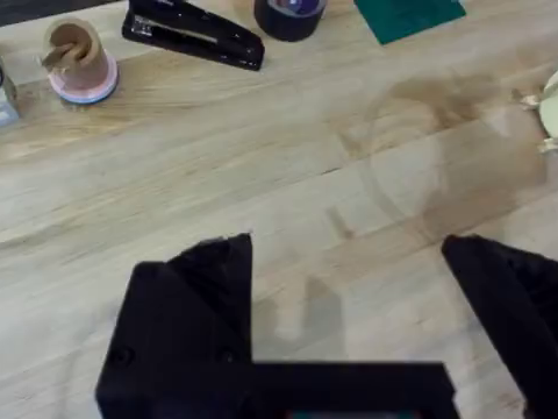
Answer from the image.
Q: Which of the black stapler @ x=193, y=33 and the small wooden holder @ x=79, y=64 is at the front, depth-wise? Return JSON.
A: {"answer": "small wooden holder"}
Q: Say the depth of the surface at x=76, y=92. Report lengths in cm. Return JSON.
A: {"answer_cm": 47.9}
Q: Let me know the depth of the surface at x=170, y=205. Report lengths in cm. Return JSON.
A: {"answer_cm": 49.0}
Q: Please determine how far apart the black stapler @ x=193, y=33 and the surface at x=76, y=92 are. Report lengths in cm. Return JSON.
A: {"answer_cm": 16.1}
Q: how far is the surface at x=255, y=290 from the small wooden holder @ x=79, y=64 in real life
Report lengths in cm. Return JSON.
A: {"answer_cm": 31.2}
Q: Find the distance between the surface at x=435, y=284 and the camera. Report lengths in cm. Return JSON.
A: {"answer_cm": 53.0}
